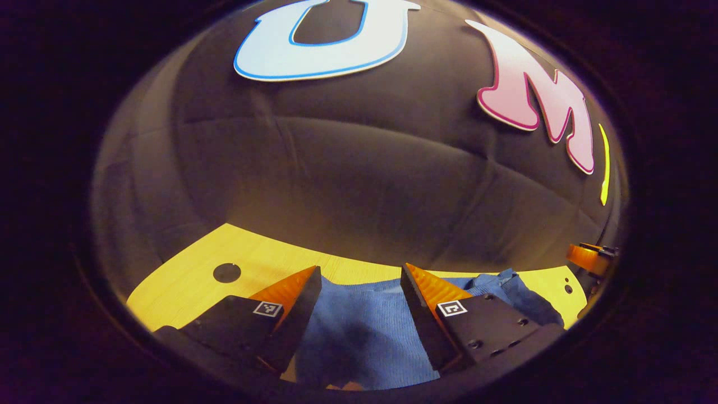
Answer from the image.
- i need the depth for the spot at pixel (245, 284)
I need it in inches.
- 8.4 inches or so.
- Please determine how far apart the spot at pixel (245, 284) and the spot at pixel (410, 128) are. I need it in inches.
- About 13.4 inches apart.
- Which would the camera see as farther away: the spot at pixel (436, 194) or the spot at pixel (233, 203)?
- The spot at pixel (233, 203) is further.
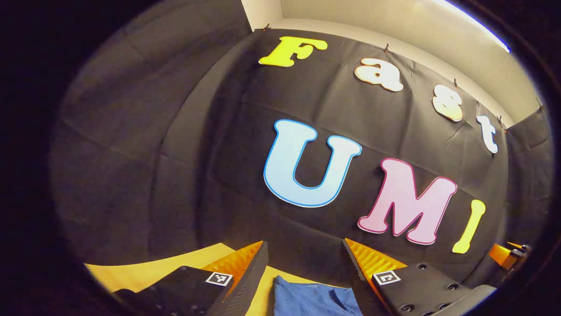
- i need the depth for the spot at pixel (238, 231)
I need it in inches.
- 23.9 inches or so.
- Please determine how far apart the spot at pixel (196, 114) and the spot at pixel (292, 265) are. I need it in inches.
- About 33.3 inches apart.
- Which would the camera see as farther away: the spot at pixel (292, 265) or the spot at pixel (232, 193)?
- The spot at pixel (232, 193) is further.
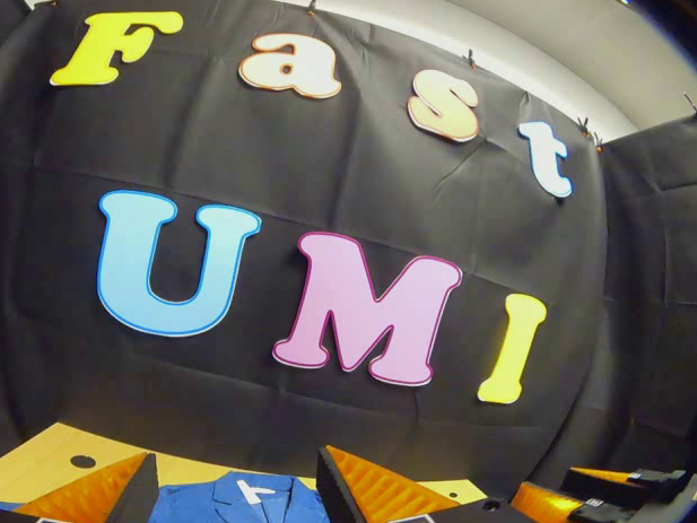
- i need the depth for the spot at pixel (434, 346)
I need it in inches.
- 30.0 inches or so.
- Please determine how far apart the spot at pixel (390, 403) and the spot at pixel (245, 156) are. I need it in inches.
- About 26.5 inches apart.
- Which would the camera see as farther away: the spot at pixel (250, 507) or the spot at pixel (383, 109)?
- The spot at pixel (383, 109) is further.
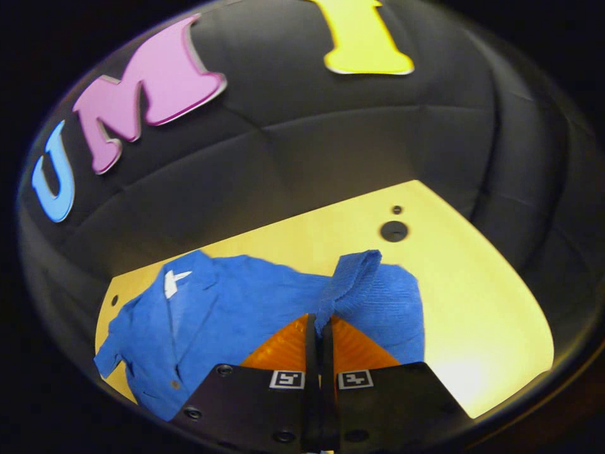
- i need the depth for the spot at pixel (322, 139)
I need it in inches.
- 12.7 inches or so.
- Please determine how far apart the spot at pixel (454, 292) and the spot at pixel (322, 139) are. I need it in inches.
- About 13.6 inches apart.
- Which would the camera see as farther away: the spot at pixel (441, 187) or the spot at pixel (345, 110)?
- The spot at pixel (441, 187) is further.
